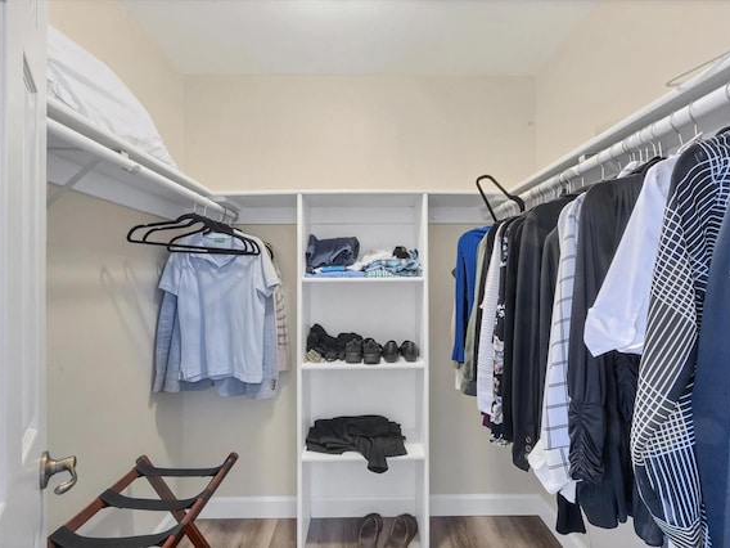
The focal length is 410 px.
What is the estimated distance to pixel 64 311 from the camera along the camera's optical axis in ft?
4.26

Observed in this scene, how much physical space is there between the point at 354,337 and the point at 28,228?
5.06 feet

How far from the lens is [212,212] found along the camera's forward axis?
6.74ft

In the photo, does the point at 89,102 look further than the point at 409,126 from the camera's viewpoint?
No

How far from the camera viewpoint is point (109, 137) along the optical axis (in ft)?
3.69

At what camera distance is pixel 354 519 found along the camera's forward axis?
217 centimetres

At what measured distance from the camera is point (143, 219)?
178 centimetres

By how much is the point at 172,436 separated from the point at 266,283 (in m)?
0.96

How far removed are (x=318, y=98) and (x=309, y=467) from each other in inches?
78.1

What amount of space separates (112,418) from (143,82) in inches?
58.2

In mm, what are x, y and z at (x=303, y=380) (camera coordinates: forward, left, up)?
(1957, 294, -511)

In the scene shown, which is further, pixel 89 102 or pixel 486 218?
pixel 486 218

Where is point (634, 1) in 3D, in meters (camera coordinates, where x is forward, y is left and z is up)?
(1.53, -1.01, 1.02)

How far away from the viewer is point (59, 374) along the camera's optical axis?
4.21 feet

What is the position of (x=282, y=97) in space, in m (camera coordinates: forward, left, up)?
(2.25, 0.46, 0.98)

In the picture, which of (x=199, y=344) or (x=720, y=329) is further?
(x=199, y=344)

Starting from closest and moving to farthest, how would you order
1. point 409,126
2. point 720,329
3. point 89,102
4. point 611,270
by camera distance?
point 720,329 < point 611,270 < point 89,102 < point 409,126

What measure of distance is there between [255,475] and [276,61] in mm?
2213

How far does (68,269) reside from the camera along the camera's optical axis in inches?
51.8

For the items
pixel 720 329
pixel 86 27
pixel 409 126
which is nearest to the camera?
pixel 720 329

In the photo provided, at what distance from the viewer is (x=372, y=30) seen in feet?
6.14

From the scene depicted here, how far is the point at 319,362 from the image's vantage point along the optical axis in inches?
76.3

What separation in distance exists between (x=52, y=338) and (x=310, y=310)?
3.76ft
